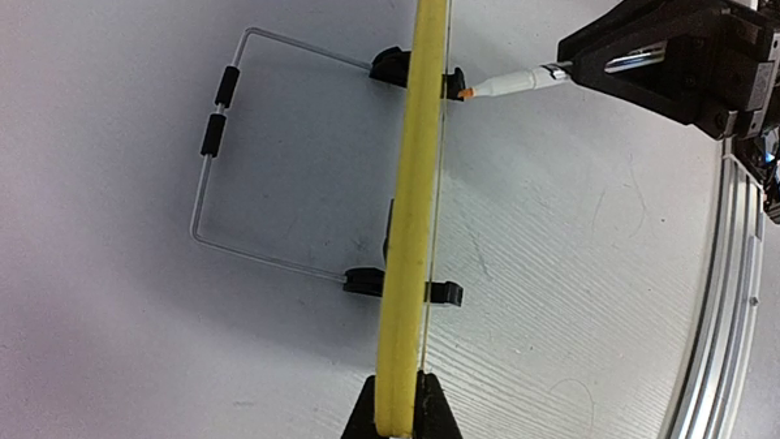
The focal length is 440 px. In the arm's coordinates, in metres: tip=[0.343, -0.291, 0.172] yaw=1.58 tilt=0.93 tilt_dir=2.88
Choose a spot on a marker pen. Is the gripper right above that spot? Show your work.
Marker pen: pixel (515, 81)
Going straight down, the gripper lands at: (313, 367)
Gap right in the image ≈ 0.063 m
Gap up in the image ≈ 0.122 m
Image right, in the arm's axes = (cos(yaw), sin(yaw)) = (cos(1.58), sin(1.58)) = (-0.009, 1.000)
Image up, in the arm's axes = (-sin(yaw), cos(yaw)) = (-1.000, -0.009)
Move = gap right × image right + gap up × image up = 0.063 × (-0.009, 1.000) + 0.122 × (-1.000, -0.009) = (-0.123, 0.062) m
Goal = tip + move = (0.343, -0.291) + (-0.123, 0.062) = (0.220, -0.229) m
Length of the move = √((-0.123)² + 0.062²) = 0.138 m
Lined up (within 0.02 m)? 0.138 ≥ 0.02, so no
